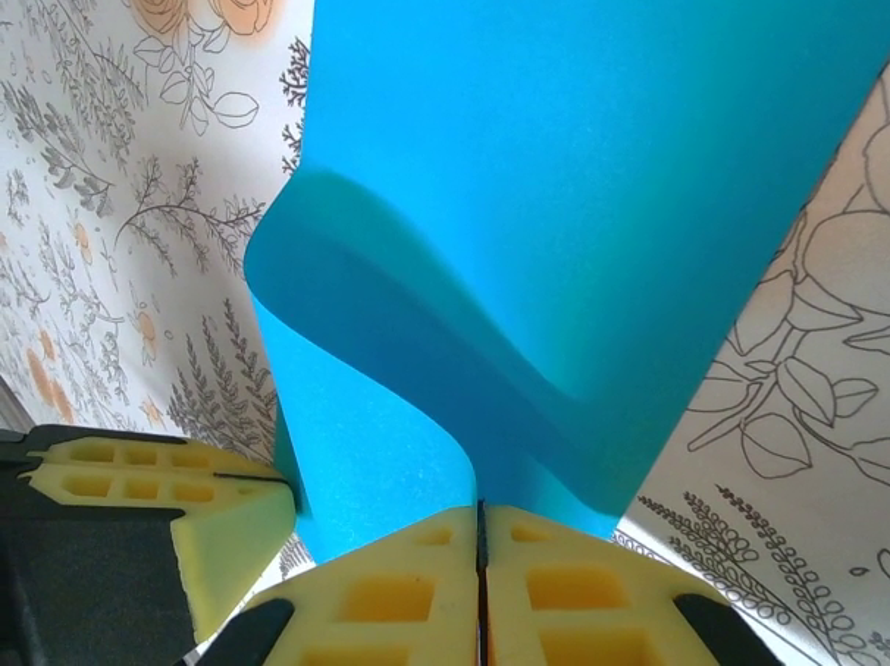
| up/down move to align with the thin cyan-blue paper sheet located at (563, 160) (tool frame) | 0.056 m up |
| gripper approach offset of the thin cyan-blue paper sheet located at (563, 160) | 0.019 m |
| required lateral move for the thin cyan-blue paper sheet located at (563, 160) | Right |
